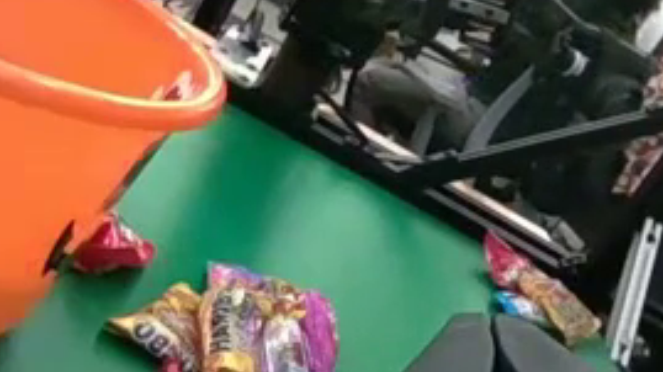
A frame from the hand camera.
Of point [627, 235] and point [474, 20], the one sitting further away is point [627, 235].
Straight-line distance, point [33, 274] to point [168, 274]: 0.13 meters.
The camera is separated from point [321, 75] by 0.74 meters.
The range from the camera to point [33, 274] is 0.31 meters.
Point [474, 20] and point [321, 75] sit about 0.19 meters from each other.
Point [168, 274] appears at a camera distance of 0.44 meters.
From the look of it, point [338, 89] is 0.79 meters from the camera.
